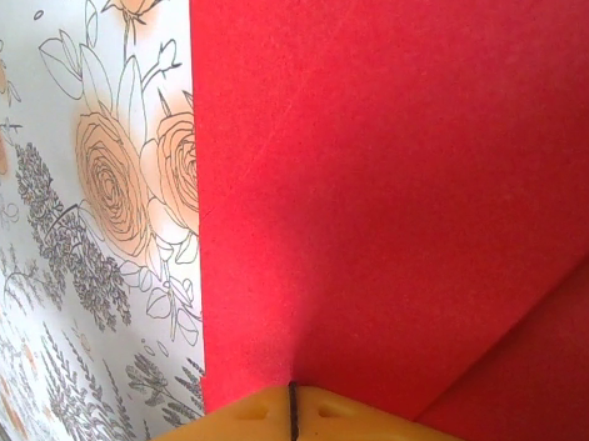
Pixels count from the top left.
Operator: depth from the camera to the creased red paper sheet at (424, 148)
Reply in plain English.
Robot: Looks like 5.9 cm.
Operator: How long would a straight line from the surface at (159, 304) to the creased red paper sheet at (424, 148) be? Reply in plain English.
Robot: About 9.0 cm, straight-line.
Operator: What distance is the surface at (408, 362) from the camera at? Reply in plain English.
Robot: Approximately 7.2 cm.
